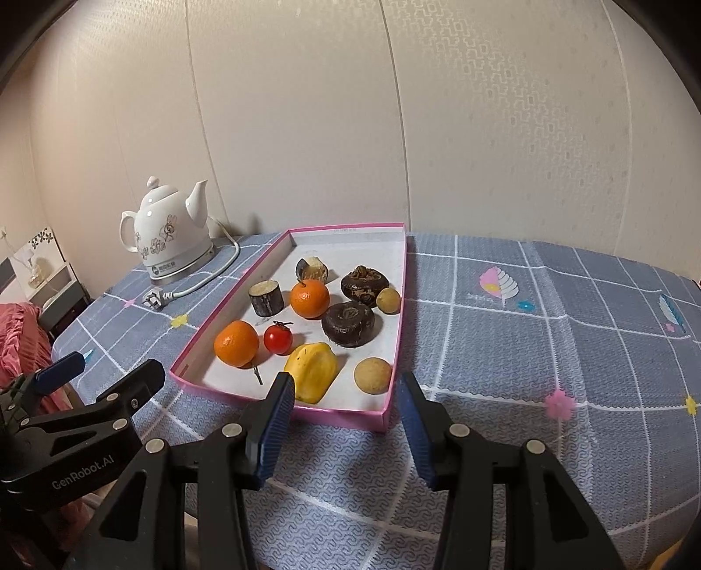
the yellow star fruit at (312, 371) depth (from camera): 0.19 m
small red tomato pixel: (277, 338)
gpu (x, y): no gpu in view
